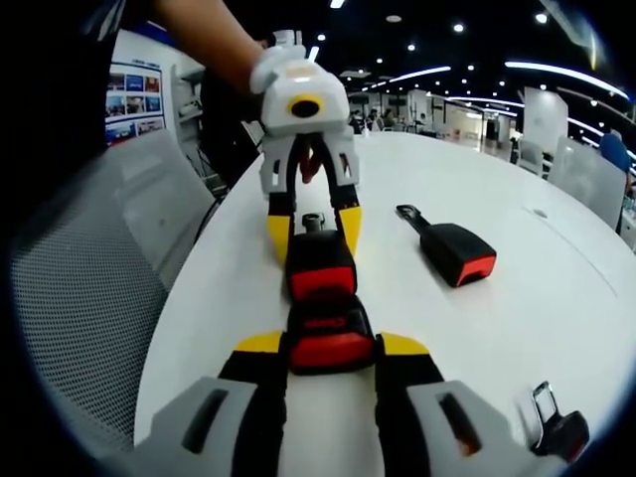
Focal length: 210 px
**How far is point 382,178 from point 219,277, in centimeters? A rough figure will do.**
35

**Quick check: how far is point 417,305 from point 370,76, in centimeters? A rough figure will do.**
708

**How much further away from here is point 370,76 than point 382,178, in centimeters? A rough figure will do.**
439

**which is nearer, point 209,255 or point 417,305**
point 417,305

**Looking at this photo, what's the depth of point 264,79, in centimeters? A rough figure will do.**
13

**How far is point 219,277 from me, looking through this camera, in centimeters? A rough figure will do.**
19

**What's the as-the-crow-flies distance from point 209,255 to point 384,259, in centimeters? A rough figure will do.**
19

